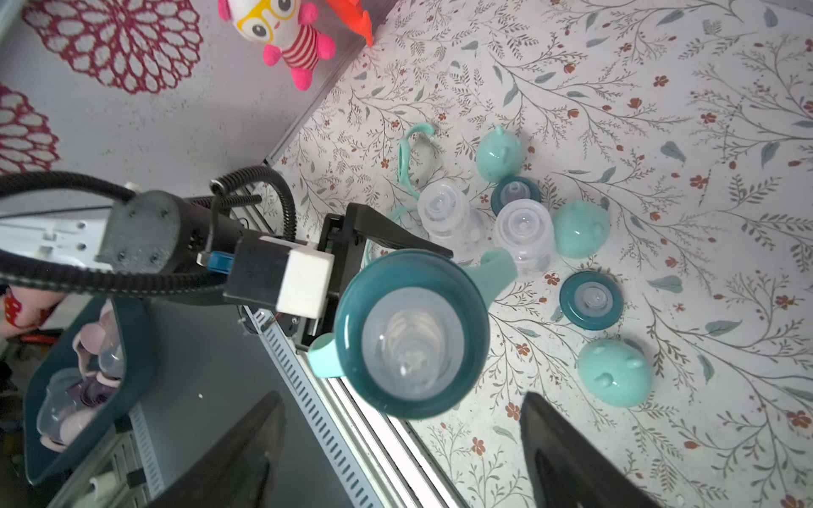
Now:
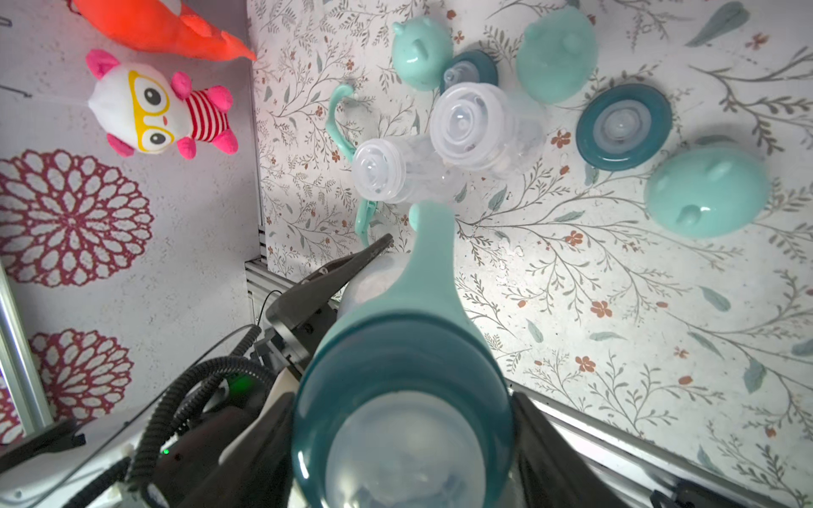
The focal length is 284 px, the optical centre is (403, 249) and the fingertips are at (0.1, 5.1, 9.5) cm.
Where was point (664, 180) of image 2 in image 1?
[600, 349]
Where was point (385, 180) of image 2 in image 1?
[444, 217]
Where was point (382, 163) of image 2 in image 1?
[449, 205]
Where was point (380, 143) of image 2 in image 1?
[456, 191]
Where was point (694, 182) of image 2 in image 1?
[617, 361]
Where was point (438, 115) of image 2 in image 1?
[514, 208]
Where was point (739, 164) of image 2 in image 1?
[643, 368]
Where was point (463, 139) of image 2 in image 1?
[518, 235]
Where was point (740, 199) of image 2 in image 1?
[633, 390]
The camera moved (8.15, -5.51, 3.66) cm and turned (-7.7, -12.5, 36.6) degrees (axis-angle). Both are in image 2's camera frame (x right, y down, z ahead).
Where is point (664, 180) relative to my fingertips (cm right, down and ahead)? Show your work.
Same point in image 1: (600, 349)
Lens distortion: small, but non-square pixels can throw off triangulation
Depth by eye ≈ 22.4 cm
Right of the camera ≈ 20.6 cm
Down from the camera ≈ -5.0 cm
From the fingertips = (right, down, depth) − fingertips = (20.6, -5.0, 22.4) − (0.1, 5.1, 9.5) = (20.5, -10.1, 12.9) cm
Between the fingers? no
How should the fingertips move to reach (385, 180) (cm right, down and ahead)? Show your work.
Same point in image 1: (444, 217)
Lens distortion: small
With the camera's turn undone = (444, 217) rotated by (7.7, 12.5, -36.6) degrees = (466, 138)
Shift in x = 466 − 385 = 81 px
Pixels from centre = 466 − 403 = 63 px
Depth = (focal length × move right − pixels from centre × move ahead) / shift = (284 × 8.15 − 63 × 3.66) / 81 = (2314.6 − 230.58) / 81 = 2084.02 / 81 = 25.7 cm
Right of the camera ≈ -1.5 cm
Down from the camera ≈ -5.8 cm
From the fingertips = (right, down, depth) − fingertips = (-1.5, -5.8, 25.7) − (0.1, 5.1, 9.5) = (-1.6, -10.9, 16.2) cm
Between the fingers? no
